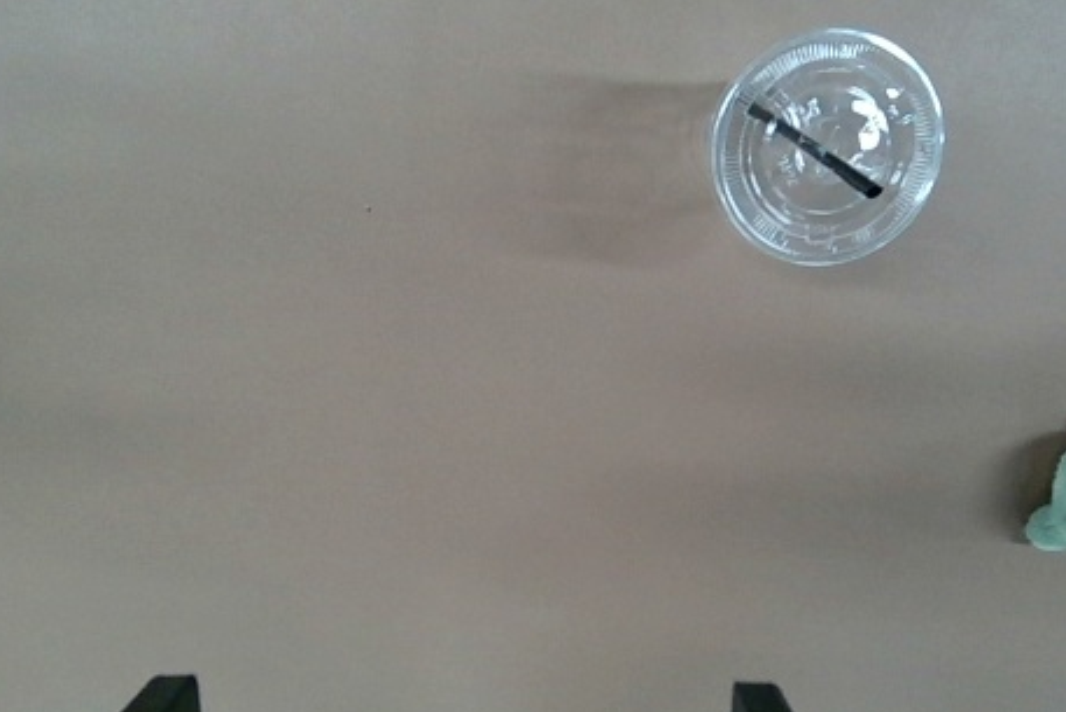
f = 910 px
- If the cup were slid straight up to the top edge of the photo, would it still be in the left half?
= no
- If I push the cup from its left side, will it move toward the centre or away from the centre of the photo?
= away from the centre
